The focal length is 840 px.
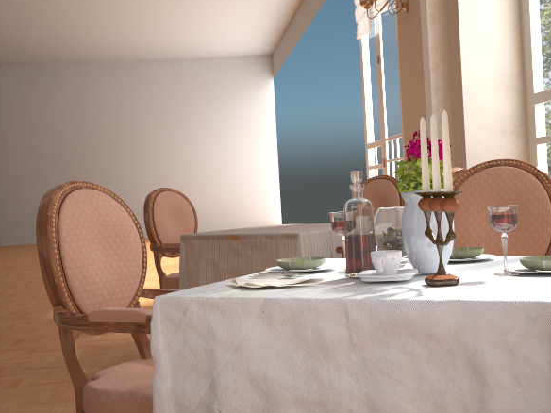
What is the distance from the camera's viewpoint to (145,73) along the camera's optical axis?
1885 cm

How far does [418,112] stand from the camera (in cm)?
495

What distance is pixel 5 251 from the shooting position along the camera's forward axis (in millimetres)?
16402

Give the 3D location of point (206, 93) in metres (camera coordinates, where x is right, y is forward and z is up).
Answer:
(-1.58, 18.98, 2.56)

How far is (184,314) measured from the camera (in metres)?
1.61

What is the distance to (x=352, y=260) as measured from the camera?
175 cm

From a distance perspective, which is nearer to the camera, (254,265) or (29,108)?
(254,265)

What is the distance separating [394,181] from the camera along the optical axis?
4.96 meters

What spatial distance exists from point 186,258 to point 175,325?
2.63m

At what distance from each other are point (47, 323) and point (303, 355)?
494 cm

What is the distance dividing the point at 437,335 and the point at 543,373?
6.8 inches

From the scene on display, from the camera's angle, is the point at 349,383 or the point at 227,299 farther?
the point at 227,299

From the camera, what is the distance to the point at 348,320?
145cm

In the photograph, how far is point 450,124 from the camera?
4.78 metres

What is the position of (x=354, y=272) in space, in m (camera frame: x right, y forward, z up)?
(0.16, 1.74, -0.14)

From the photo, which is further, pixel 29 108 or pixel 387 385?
pixel 29 108

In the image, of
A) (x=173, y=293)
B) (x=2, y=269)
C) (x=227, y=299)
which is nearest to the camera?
(x=227, y=299)

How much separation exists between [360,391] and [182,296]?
15.7 inches

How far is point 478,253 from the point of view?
197 cm

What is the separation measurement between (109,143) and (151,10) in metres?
5.44

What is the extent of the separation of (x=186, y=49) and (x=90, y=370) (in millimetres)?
14162

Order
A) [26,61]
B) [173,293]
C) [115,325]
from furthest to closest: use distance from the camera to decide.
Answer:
[26,61], [115,325], [173,293]

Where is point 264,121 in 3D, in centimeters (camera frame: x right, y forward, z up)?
(-25, 1912, 195)
